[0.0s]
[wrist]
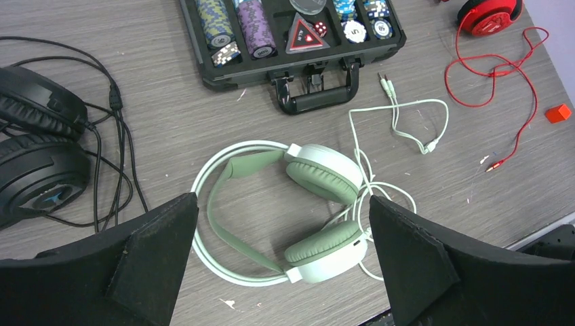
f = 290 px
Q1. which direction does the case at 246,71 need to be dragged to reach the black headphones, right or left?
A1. Left.

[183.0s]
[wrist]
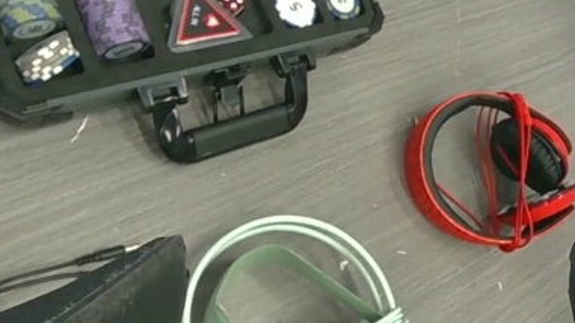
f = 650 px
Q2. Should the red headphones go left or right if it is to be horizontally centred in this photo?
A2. Left.

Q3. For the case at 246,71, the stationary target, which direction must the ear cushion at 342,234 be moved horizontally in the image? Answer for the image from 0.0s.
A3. Left.

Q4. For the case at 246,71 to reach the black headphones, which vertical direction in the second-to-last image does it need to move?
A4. Down.

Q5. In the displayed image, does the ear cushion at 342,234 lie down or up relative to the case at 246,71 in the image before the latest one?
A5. Down.

